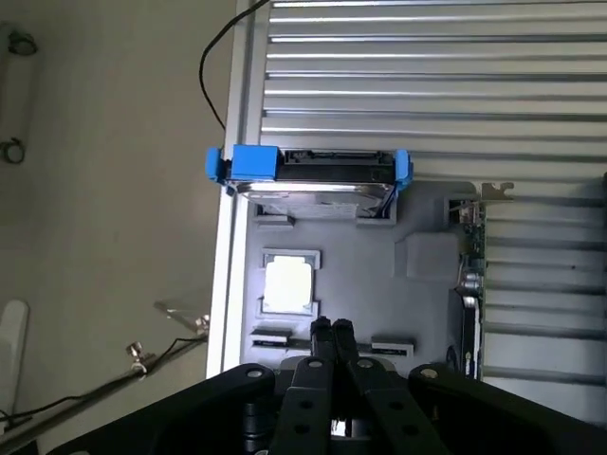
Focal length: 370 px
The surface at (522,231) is 0.0 in above the table.
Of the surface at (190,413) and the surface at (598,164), the surface at (598,164) is lower.
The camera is 14.1 in above the table.
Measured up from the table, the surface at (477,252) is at 2.9 in.
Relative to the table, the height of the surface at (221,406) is 10.4 in.
